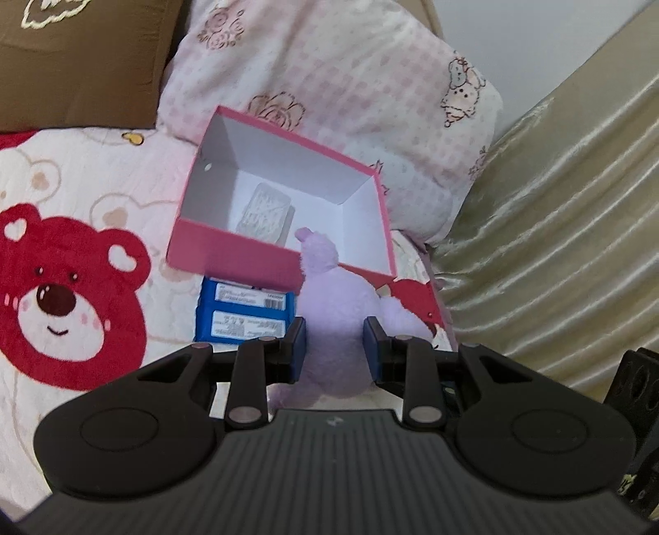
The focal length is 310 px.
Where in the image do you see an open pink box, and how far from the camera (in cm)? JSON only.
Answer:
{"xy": [231, 251], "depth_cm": 31.7}

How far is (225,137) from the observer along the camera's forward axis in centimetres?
41.3

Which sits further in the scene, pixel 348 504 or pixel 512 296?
pixel 512 296

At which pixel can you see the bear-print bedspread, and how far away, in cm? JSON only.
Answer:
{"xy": [73, 289], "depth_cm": 24.9}

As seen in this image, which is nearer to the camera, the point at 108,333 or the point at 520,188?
the point at 108,333

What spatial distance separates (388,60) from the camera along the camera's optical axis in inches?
16.30

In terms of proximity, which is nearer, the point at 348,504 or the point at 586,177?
the point at 348,504

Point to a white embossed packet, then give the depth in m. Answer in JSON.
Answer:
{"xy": [263, 214], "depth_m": 0.427}

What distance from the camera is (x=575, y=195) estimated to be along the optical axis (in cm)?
64.1

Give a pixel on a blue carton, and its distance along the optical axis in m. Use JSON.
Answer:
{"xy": [243, 312], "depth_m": 0.353}

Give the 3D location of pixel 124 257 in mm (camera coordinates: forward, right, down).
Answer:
(309, -250, 4)

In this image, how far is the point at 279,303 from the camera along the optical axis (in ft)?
1.255

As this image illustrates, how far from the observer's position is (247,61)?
0.373 m

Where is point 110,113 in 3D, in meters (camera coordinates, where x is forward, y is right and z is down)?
(0.337, -0.334, -0.212)

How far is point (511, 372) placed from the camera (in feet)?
0.235

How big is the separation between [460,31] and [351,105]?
1.173 feet

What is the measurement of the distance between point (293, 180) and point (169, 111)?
9.46 inches

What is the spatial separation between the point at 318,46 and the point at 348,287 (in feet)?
1.293

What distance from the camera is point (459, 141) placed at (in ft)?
1.752

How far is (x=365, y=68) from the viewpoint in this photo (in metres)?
0.418

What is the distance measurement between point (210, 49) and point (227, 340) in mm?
400
